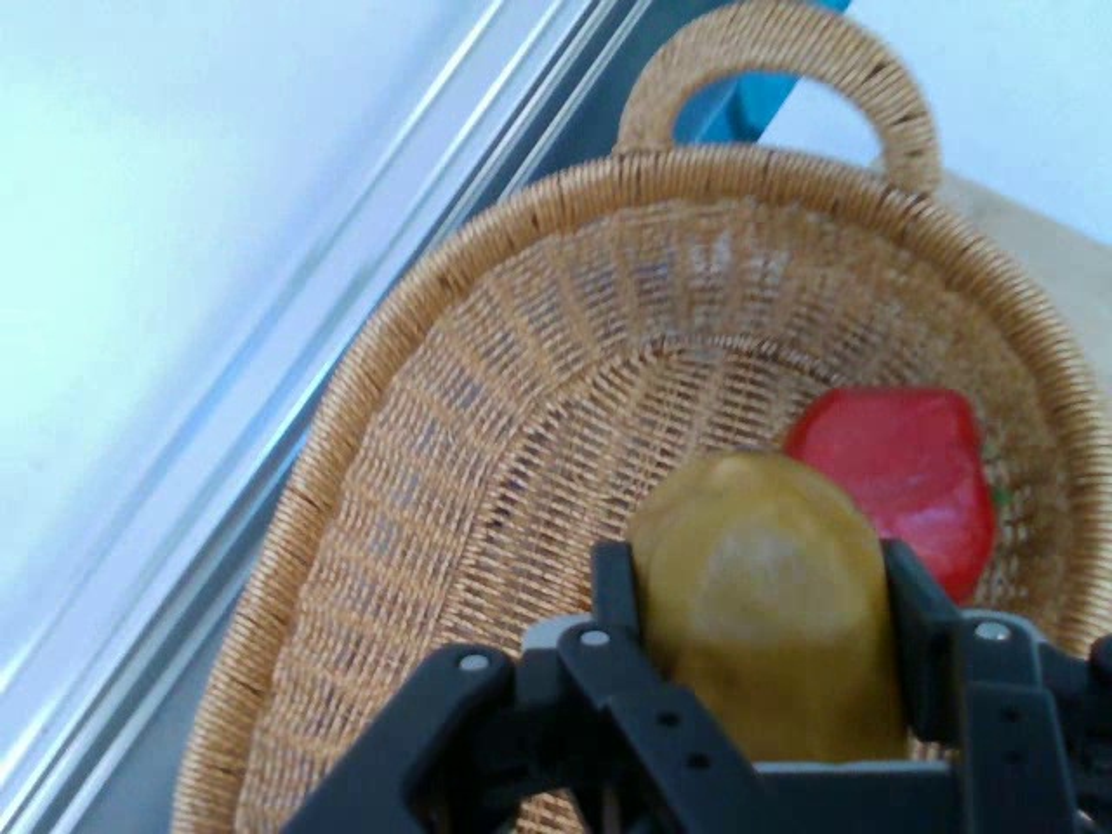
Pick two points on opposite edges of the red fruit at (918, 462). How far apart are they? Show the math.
True size ≈ 6.5 cm
Endpoints: (835, 390), (996, 530)
Size in pixels = √((996 - 835)² + (530 - 390)²) = 213 px
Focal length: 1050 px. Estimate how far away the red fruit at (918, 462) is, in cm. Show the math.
Distance from the camera = focal length × true size / size in pixels = 1050 × 6.5 / 213 = 32.0 cm
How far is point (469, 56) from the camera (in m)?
0.514
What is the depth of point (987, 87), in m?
0.444
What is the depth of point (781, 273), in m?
0.395
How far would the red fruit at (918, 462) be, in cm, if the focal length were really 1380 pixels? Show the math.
Distance from the camera = focal length × true size / size in pixels = 1380 × 6.5 / 213 = 42.1 cm
